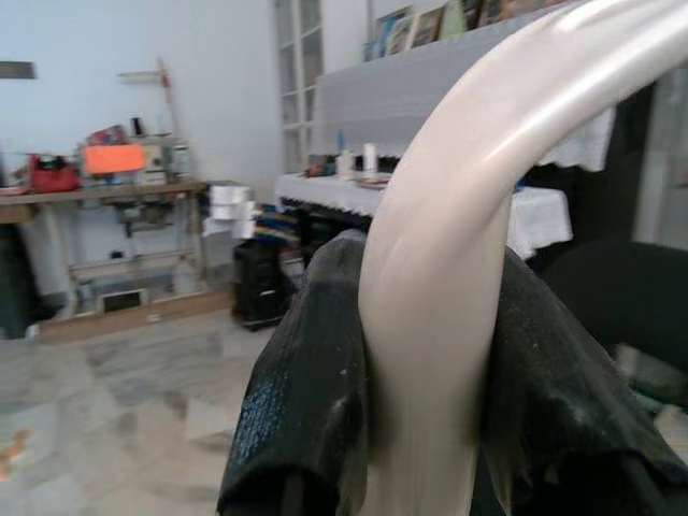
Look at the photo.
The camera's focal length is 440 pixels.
Relative to the camera, pixel 490,403 sits at a depth of 67mm.
From the viewpoint of this photo, pixel 387,357 is 62mm away.
From the lens, pixel 425,285 is about 59mm away.
Pixel 393,468 sits 72mm from the camera.
Pixel 427,371 lies at roughly 63mm from the camera.
